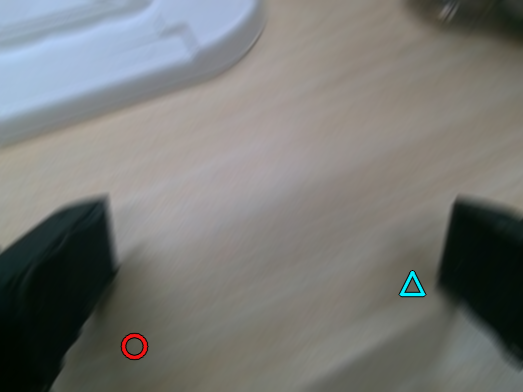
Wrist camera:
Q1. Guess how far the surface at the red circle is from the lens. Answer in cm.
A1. 9.0

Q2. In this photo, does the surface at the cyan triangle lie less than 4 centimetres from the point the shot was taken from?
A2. no

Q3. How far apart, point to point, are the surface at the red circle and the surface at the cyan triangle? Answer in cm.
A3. 7.7

